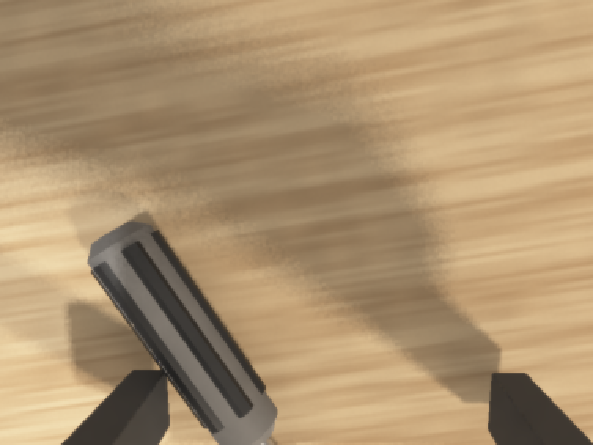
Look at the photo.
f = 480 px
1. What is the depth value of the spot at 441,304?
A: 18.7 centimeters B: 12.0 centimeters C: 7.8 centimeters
B
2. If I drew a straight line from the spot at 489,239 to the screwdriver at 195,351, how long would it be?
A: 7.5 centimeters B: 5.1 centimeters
A
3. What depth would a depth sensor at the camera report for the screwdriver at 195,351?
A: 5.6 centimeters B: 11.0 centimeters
B
